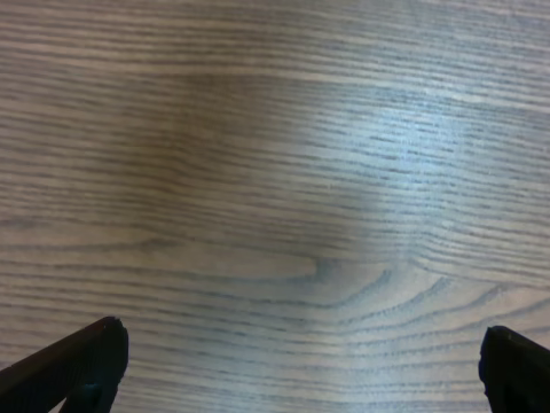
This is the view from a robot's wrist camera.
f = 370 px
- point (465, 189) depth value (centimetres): 18.0
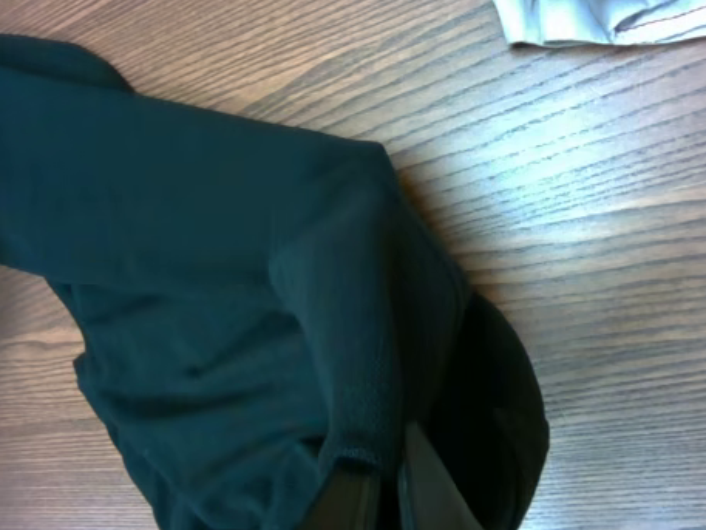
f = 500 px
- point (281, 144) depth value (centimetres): 29.9
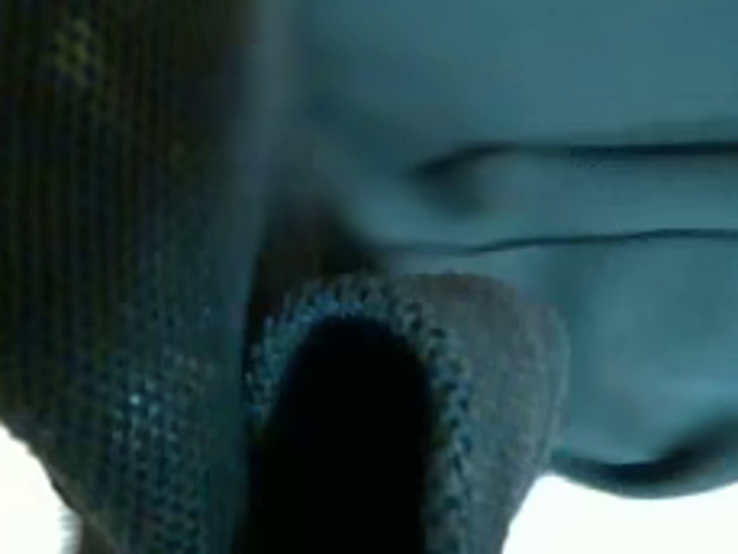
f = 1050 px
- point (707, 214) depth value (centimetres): 20.7
